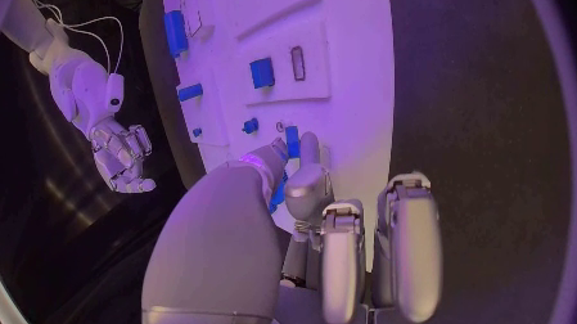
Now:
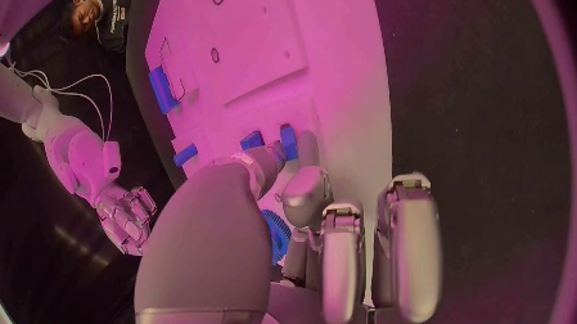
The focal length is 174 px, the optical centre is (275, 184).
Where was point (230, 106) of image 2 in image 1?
[243, 39]
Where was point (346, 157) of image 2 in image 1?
[352, 84]
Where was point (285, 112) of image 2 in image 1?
[297, 36]
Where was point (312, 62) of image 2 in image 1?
out of view
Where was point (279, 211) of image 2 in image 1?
hidden
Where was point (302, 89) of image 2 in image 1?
[316, 17]
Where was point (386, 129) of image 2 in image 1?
[392, 56]
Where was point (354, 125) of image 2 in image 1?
[361, 51]
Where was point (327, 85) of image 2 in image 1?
[338, 14]
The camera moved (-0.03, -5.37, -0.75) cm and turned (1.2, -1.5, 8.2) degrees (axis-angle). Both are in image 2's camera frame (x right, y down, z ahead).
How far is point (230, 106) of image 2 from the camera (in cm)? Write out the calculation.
Match in image 1: (243, 39)
Lens distortion: too large to triangulate
Estimated depth ≈ 18.4 cm
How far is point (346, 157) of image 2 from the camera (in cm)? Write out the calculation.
Match in image 1: (352, 84)
Lens distortion: too large to triangulate
Estimated depth ≈ 13.3 cm
